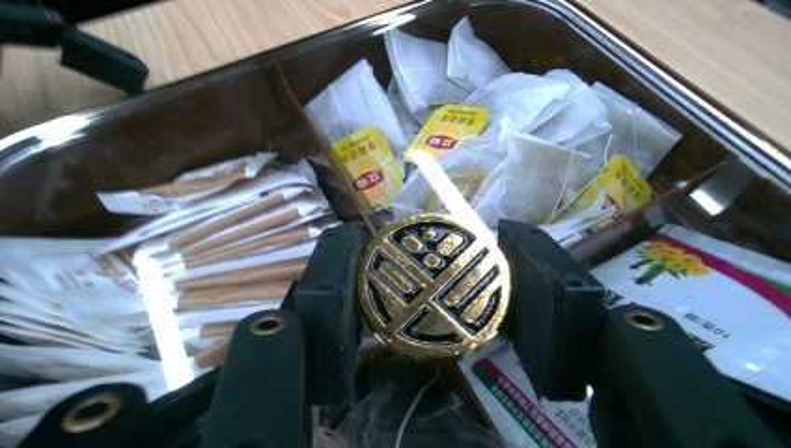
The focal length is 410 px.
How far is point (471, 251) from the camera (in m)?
0.087
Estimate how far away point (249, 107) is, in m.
0.173
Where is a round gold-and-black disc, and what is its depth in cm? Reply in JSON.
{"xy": [435, 275], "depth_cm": 8.5}
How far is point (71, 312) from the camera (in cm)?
12.1
